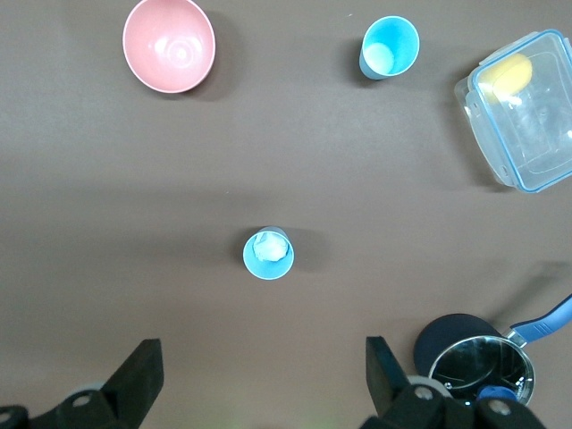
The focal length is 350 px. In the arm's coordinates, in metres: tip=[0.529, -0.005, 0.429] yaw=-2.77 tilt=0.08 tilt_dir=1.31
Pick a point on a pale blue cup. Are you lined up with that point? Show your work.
Pale blue cup: pixel (268, 254)
Where the gripper would land: (291, 206)
Offset right in the picture ≈ -0.038 m
Offset up in the picture ≈ -0.078 m
Picture right, in the arm's axes = (cos(yaw), sin(yaw)) = (cos(-2.77), sin(-2.77)) = (-0.932, -0.363)
Picture up, in the arm's axes = (-sin(yaw), cos(yaw)) = (0.363, -0.932)
Move = offset right × picture right + offset up × picture up = -0.038 × (-0.932, -0.363) + (-0.078) × (0.363, -0.932) = (0.007, 0.086) m
Goal = tip + move = (0.529, -0.005) + (0.007, 0.086) = (0.536, 0.081) m
Length of the move = √(0.007² + 0.086²) = 0.086 m
Lined up (within 0.02 m)? 0.086 ≥ 0.02, so no
